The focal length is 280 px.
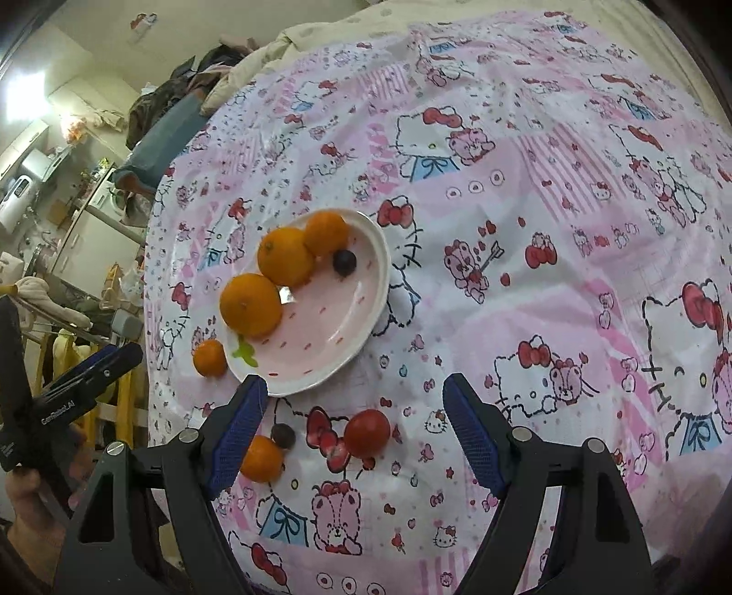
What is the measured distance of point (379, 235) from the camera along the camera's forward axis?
0.239 meters

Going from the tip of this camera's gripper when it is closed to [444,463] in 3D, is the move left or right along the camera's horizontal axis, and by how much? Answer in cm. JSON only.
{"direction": "right", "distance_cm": 5.6}

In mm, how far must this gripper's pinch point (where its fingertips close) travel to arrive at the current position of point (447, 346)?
99

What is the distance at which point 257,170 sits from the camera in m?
0.442

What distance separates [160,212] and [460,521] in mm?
667

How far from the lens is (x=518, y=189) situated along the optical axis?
0.662ft

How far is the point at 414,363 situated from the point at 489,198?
15.5cm

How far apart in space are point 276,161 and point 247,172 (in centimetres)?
6.5

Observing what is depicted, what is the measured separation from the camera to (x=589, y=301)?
154mm

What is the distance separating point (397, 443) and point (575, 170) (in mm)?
277

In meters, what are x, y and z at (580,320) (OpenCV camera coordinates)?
(0.161, 0.011, 0.154)

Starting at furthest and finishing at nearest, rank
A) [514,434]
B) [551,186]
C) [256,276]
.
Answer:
[256,276]
[551,186]
[514,434]

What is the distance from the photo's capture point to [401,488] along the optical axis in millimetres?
160

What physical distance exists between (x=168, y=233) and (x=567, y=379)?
2.131ft

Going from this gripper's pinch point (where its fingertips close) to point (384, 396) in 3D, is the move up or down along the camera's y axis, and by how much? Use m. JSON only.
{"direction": "down", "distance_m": 0.031}

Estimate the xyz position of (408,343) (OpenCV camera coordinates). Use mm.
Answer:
(40, 29, 207)

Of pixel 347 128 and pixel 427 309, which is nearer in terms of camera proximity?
pixel 427 309

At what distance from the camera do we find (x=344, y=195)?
30.8 cm

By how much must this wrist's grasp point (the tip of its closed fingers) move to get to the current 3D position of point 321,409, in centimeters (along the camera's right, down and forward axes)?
(-2.9, 5.2, 9.7)

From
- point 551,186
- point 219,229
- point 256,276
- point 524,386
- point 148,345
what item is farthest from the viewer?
point 148,345

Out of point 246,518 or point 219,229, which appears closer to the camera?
point 246,518

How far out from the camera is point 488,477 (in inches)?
2.57

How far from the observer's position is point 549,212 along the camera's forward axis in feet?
0.603

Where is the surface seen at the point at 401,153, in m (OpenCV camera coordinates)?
(0.055, -0.177, 0.292)

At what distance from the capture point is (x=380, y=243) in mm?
239

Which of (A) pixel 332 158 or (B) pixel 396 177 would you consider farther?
(A) pixel 332 158

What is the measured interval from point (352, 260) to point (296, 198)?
14.1 cm
